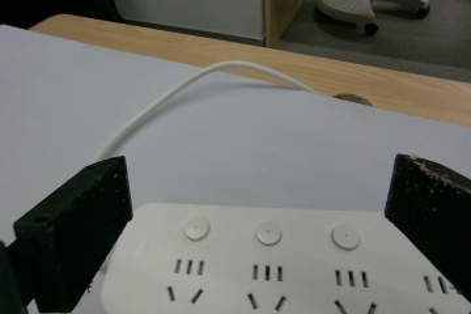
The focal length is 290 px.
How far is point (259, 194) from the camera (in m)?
0.22
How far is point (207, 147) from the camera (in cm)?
25.4
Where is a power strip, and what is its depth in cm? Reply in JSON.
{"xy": [217, 259], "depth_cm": 15.6}
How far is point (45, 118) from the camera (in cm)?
30.7
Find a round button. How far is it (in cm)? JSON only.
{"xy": [346, 238], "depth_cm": 15.4}
